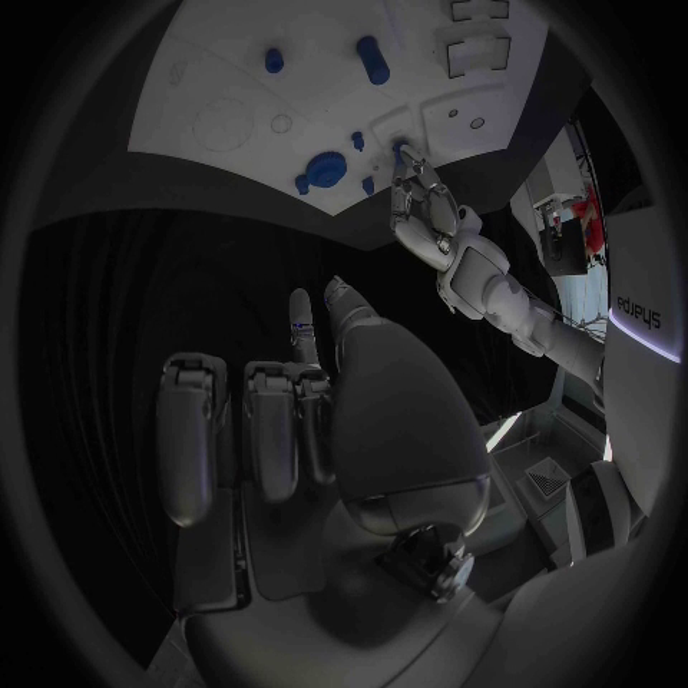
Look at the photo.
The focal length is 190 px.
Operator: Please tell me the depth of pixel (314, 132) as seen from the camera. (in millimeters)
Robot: 177 mm.
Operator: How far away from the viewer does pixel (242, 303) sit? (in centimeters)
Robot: 74.6 cm.
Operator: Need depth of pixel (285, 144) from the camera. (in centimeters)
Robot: 18.2 cm.
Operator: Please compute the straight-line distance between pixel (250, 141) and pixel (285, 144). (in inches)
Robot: 1.8 in.
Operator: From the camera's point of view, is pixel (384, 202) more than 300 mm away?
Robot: Yes.
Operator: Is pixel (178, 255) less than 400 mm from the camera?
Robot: No.
